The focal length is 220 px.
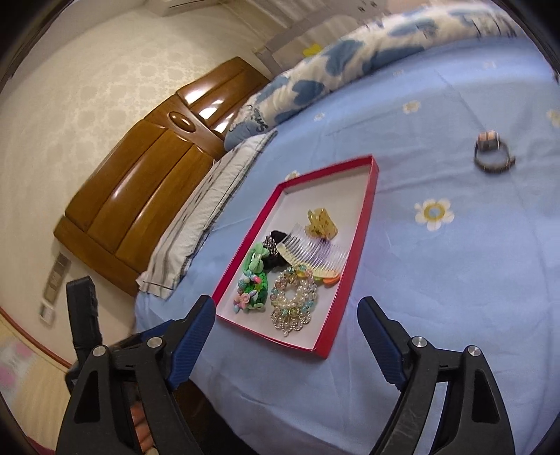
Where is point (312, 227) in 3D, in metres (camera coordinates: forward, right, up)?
(0.268, 0.035, 0.015)

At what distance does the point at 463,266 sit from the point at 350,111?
516 millimetres

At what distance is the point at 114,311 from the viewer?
2.575 ft

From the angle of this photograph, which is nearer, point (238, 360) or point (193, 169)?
point (238, 360)

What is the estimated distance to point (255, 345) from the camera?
237 mm

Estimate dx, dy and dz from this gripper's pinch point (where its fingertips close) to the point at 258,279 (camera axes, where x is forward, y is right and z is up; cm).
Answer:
(15.8, -3.7, -1.8)

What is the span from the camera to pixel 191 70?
1.059 metres

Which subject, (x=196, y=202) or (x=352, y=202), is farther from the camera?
(x=196, y=202)

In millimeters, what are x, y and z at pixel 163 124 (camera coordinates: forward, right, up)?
(908, -655, 628)

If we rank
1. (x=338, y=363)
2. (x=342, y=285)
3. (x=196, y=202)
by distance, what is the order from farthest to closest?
(x=196, y=202) > (x=342, y=285) > (x=338, y=363)

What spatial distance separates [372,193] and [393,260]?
110 millimetres

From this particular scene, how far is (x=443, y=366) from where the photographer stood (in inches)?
2.11

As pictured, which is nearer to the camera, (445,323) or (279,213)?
(445,323)

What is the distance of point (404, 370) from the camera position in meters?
0.059

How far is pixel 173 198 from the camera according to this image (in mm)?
926

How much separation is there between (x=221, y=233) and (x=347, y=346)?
45.2 cm

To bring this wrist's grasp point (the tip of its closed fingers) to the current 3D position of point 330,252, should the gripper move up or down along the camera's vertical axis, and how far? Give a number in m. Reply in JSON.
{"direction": "up", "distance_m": 0.022}

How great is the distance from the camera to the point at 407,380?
5.4cm

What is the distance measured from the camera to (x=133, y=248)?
78.6cm

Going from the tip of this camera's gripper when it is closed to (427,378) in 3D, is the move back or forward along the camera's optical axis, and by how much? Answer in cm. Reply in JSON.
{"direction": "back", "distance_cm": 8.1}

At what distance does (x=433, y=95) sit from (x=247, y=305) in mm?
541

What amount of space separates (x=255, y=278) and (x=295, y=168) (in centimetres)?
30.4

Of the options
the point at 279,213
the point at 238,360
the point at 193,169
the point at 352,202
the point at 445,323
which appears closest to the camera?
the point at 445,323

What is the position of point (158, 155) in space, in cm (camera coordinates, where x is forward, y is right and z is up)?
(88.6, -63.5, 42.3)

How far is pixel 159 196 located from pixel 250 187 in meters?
0.561

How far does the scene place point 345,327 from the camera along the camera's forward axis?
18.5 cm

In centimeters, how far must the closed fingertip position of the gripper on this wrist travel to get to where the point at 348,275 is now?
10.0
